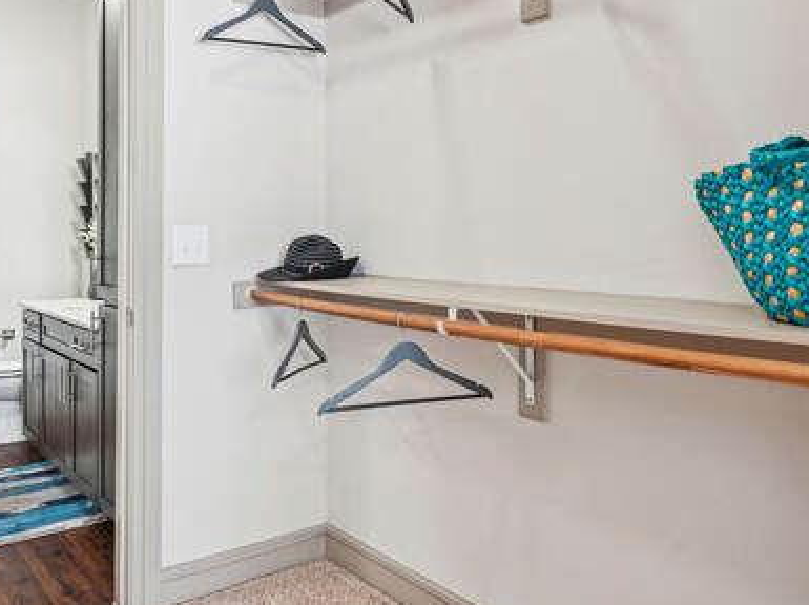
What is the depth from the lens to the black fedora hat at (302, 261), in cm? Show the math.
Opposite edges: (256, 274), (357, 269)
Actual span across the view ≈ 30.2 cm
Span in pixels = √((357 − 256)² + (274 − 269)²) = 101 px
Focal length ≈ 760 px
Depth = focal length × actual span ÷ span in pixels = 760 × 30.2 ÷ 101 = 227.2 cm
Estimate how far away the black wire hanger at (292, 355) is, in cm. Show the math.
Opposite edges: (270, 384), (327, 356)
Actual span across the view ≈ 20.0 cm
Span in pixels = √((327 − 270)² + (384 − 356)²) = 64 px
Depth = focal length × actual span ÷ span in pixels = 760 × 20.0 ÷ 64 = 237.5 cm
